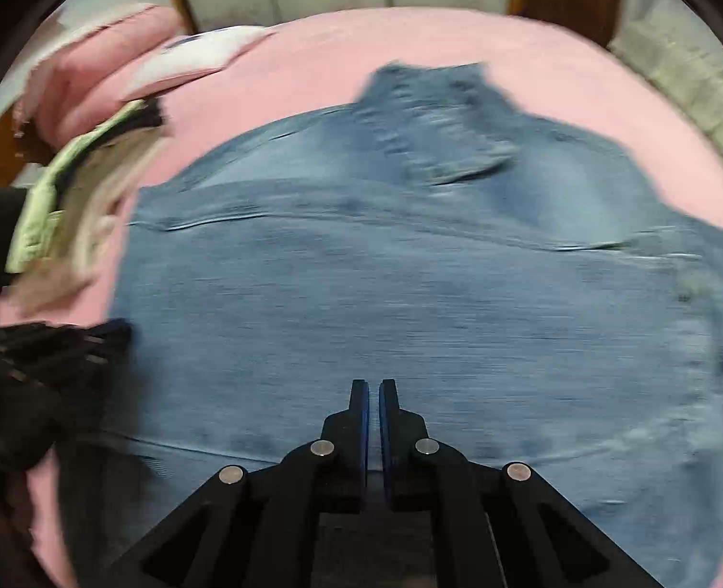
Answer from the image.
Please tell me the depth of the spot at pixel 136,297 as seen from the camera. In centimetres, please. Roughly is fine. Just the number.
17
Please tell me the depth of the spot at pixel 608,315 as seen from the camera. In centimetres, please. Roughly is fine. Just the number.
13
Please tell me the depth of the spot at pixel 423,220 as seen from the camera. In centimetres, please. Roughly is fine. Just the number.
17
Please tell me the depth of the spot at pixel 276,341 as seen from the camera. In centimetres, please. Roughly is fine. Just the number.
15
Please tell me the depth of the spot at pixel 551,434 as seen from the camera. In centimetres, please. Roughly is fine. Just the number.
11
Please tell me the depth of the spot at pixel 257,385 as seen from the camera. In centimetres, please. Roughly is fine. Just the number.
14
